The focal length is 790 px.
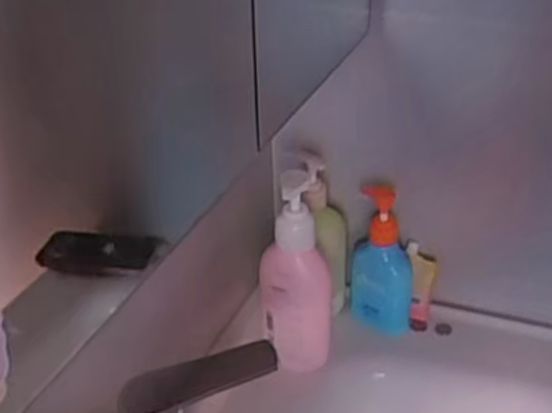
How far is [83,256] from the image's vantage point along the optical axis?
1.046 meters

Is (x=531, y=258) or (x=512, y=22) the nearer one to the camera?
(x=512, y=22)

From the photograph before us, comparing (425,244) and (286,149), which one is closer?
(286,149)

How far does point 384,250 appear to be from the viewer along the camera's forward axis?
0.870 m

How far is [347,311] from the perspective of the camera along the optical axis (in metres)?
0.954

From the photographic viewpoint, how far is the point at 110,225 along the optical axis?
4.602ft

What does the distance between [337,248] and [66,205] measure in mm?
593

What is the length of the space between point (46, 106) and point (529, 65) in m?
0.681

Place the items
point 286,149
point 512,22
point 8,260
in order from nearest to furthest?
point 512,22 → point 286,149 → point 8,260

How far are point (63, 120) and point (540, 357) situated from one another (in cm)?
73.0

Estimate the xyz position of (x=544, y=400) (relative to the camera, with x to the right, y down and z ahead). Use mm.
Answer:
(289, 209, 829)

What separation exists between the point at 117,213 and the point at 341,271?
1.856ft

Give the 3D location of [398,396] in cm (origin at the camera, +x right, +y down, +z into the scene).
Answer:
(13.4, 20.9, 85.5)

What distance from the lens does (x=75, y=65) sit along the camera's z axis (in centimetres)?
105.2

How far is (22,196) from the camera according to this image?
1268 mm

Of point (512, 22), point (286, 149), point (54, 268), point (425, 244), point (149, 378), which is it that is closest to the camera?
point (149, 378)

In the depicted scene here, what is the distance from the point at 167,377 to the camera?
0.563m

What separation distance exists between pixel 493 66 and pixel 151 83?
20.49 inches

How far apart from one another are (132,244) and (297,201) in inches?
15.36

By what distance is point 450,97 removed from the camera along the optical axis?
800 mm

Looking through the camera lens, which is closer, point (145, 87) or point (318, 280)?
point (318, 280)

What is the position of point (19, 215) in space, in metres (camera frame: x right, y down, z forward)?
(-0.415, 0.014, 1.305)

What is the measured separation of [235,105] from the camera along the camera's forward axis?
4.162ft
